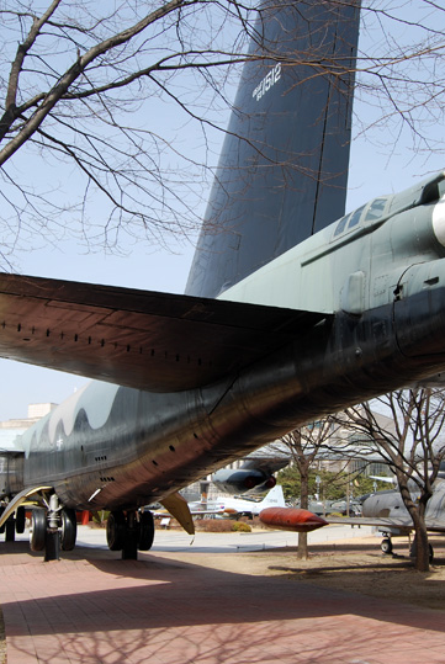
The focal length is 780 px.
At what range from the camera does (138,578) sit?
14.0 m

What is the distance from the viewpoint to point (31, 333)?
24.5 feet

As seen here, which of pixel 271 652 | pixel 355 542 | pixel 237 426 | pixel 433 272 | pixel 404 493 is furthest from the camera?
pixel 355 542

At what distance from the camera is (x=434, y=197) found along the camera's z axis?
6412 millimetres

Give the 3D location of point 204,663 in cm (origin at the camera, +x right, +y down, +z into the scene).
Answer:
(-16, 293, 691)

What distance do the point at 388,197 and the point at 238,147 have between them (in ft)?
9.85

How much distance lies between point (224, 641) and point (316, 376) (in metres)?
2.92

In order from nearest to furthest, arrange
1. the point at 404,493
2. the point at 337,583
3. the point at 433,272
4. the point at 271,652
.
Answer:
1. the point at 433,272
2. the point at 271,652
3. the point at 337,583
4. the point at 404,493

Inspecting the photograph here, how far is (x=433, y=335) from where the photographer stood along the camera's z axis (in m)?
6.18

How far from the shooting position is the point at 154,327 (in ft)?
24.0

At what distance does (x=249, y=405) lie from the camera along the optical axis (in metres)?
8.51

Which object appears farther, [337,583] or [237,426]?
[337,583]

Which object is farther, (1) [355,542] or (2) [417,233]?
(1) [355,542]

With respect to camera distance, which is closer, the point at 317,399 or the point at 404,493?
the point at 317,399

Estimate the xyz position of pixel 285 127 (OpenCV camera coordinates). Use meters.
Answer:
(0.77, -2.50, 9.53)

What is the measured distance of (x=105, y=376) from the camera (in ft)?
29.9

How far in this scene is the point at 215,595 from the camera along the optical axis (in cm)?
1154

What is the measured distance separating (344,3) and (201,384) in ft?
18.3

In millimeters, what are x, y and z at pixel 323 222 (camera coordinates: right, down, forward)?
(1209, -1312, 9323)

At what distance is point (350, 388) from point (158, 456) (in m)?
4.36

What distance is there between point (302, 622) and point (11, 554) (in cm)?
1397

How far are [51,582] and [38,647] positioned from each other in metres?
6.22

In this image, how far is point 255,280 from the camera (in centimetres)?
880
